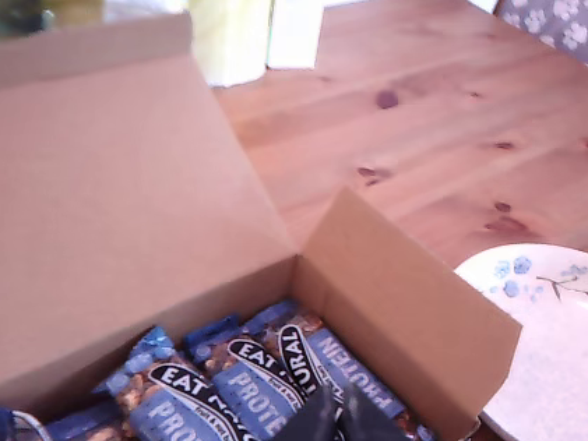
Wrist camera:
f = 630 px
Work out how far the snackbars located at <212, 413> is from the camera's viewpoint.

In camera coordinates, the snackbars located at <212, 413> has a depth of 290 millimetres.

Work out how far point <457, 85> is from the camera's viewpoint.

In camera coordinates, point <457, 85> has a depth of 741 millimetres.

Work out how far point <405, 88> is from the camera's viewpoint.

In camera coordinates, point <405, 88> has a depth of 721 millimetres.

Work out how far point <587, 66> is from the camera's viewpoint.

In camera coordinates, point <587, 66> has a depth of 841 millimetres.

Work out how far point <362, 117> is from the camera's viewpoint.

In camera coordinates, point <362, 117> has a depth of 665 millimetres.

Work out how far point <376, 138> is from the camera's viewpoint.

In camera coordinates, point <376, 138> has a depth of 637 millimetres.

